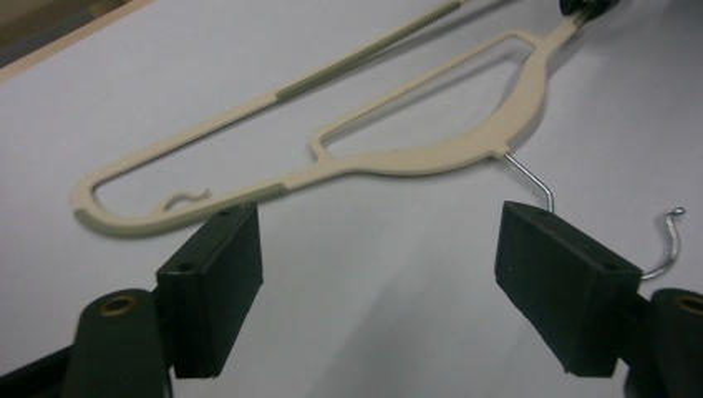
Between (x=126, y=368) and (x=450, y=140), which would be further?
(x=450, y=140)

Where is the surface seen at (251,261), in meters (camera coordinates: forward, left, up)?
(0.094, 0.026, -0.016)

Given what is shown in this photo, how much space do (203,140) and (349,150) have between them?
95mm

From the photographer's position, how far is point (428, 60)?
246 mm

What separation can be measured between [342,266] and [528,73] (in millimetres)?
166

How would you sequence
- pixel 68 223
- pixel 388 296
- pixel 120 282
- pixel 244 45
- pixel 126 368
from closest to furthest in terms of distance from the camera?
pixel 126 368 → pixel 388 296 → pixel 120 282 → pixel 68 223 → pixel 244 45

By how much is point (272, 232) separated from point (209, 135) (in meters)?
0.092

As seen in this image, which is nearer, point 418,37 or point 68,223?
point 68,223

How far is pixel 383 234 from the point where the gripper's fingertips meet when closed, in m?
0.056

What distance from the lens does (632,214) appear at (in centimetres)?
16.0

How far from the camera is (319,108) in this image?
22.9 cm

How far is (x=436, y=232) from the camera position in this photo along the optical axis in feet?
0.545

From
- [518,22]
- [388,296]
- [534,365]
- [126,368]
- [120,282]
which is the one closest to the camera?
[126,368]

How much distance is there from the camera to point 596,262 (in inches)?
2.70

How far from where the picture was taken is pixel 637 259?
0.148 meters

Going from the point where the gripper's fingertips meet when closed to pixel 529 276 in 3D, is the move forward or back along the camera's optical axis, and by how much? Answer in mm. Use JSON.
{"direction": "back", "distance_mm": 27}

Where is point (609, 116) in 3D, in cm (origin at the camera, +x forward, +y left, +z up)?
(19.6, -14.1, 4.5)

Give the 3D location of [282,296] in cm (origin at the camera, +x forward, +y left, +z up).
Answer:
(15.7, 3.0, -4.2)

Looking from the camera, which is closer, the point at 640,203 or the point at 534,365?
the point at 534,365

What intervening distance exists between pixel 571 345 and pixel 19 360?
0.684 feet

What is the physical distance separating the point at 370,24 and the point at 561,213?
205mm

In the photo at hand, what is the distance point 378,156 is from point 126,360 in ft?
0.519

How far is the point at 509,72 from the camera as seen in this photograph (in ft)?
0.747

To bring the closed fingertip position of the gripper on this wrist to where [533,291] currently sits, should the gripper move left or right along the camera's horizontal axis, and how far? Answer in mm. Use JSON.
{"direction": "right", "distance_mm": 34}

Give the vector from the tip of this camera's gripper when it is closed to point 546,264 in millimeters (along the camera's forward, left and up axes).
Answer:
(-33, -34, -7)

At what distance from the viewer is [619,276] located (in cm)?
6.6

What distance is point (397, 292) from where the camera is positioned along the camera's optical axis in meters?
0.151
